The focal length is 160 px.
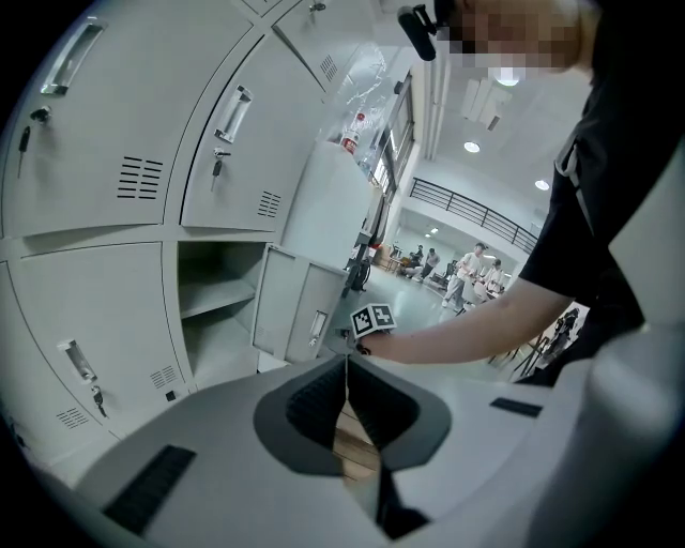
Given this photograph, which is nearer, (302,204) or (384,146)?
(302,204)

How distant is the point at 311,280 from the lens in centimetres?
46.9

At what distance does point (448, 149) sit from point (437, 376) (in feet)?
22.64

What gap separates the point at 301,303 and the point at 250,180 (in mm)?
363

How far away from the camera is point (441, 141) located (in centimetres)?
406.9

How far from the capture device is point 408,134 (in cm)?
348.6

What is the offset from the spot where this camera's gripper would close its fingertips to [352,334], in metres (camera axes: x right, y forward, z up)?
(0.018, 0.294, -0.102)

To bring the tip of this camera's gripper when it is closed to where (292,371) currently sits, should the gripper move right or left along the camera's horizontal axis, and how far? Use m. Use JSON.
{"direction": "left", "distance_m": 0.036}

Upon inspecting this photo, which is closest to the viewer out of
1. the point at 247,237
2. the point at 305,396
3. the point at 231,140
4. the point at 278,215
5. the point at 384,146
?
the point at 305,396

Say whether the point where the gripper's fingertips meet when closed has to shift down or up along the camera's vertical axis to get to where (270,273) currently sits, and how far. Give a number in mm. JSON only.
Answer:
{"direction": "up", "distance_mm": 58}

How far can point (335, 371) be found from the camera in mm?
91

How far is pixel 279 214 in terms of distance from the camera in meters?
0.44

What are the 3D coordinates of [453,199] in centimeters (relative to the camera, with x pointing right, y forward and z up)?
(372.8, 454.1, 254.6)

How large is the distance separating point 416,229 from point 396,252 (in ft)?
4.47

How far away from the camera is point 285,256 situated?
0.46 metres

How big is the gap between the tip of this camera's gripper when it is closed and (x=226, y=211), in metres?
0.35

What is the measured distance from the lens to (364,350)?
355mm

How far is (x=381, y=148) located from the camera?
2.63 metres

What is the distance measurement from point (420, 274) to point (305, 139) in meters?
4.72

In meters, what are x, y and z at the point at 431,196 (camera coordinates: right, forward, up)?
(3.002, 4.730, 2.651)

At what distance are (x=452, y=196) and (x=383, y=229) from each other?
4.24 metres

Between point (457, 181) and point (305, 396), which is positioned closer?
point (305, 396)

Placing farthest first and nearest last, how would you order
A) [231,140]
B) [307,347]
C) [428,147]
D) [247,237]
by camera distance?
[428,147] → [307,347] → [247,237] → [231,140]

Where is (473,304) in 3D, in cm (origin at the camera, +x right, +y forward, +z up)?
(164.2, 168.7, -37.3)

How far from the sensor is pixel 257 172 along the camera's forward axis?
11.93 inches

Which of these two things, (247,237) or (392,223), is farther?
(392,223)

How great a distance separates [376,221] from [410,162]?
3.92 m
